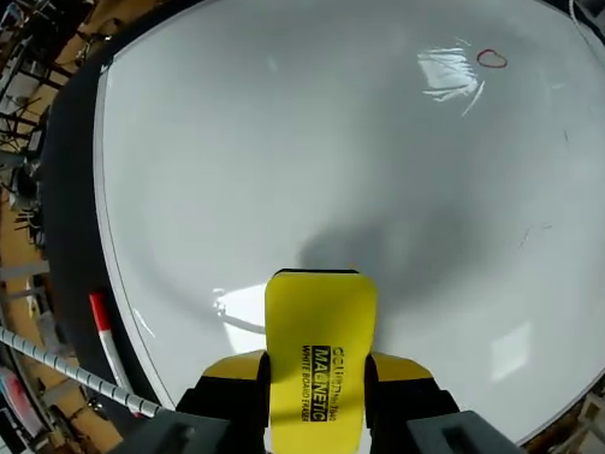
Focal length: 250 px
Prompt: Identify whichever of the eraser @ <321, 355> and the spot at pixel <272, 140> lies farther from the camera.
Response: spot at pixel <272, 140>

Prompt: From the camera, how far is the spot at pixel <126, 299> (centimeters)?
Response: 17.7

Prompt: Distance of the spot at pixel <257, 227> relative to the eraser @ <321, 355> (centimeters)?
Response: 9.5

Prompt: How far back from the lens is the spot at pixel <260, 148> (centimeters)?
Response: 16.3

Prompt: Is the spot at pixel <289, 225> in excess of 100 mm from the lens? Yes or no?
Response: Yes.

